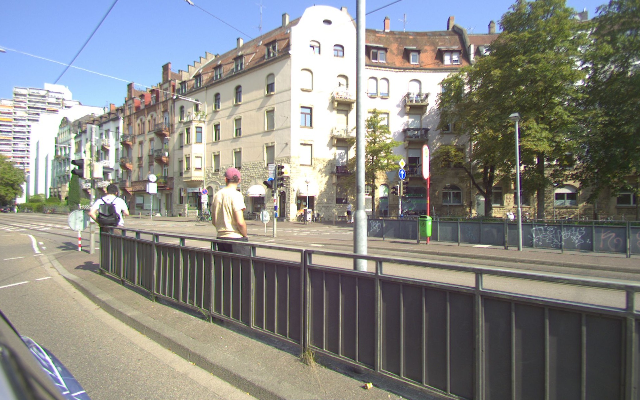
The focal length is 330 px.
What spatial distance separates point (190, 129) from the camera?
39.1 metres

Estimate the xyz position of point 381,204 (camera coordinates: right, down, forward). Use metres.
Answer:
(6.59, 0.52, 33.00)

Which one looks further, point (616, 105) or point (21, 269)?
point (616, 105)

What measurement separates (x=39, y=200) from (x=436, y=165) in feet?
281

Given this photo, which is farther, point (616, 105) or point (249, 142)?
point (249, 142)

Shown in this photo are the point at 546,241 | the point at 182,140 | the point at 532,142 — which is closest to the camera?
the point at 546,241

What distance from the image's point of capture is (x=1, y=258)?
978 centimetres

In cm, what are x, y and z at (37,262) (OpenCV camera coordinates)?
(-747, 166, 894)

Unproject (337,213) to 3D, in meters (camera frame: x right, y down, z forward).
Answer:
(2.17, 1.35, 31.74)

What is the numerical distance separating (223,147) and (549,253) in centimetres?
3289

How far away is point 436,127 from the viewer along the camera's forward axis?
33.5m

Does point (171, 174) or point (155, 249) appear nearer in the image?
point (155, 249)

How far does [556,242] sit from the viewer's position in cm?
965

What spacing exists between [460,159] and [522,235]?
1857cm

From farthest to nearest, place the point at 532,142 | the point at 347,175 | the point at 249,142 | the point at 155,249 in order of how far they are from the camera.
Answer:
the point at 249,142
the point at 347,175
the point at 532,142
the point at 155,249

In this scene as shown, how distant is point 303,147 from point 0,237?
21.6 m

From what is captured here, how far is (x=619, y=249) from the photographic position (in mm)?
8798

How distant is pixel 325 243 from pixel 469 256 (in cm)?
517

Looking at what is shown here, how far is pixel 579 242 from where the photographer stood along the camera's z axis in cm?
928

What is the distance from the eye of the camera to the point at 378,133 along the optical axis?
32.9 metres

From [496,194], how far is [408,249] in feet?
91.0

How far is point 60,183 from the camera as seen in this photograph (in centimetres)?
7512

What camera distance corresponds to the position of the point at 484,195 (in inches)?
1180
